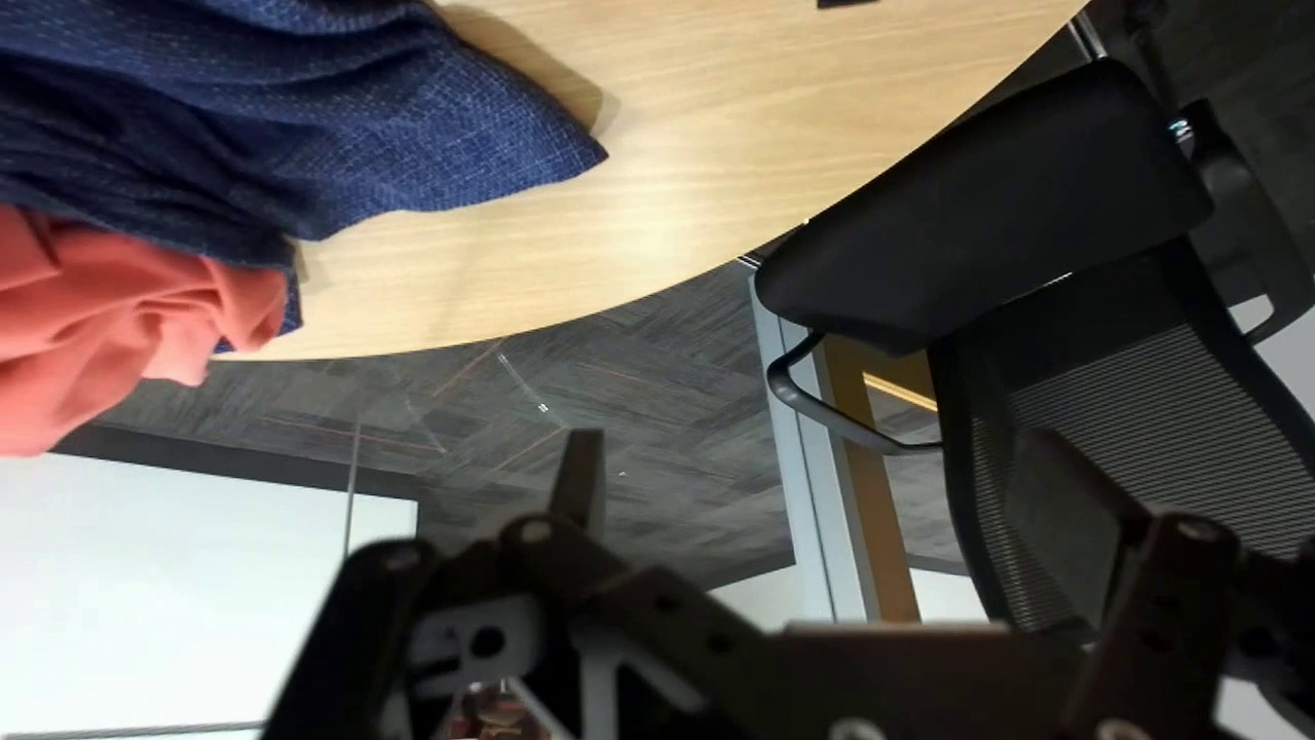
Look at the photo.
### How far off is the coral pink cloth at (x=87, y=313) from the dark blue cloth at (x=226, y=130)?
Around 9.7 centimetres, point to point.

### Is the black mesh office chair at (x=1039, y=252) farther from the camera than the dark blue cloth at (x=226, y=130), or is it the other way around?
I'd go with the black mesh office chair.

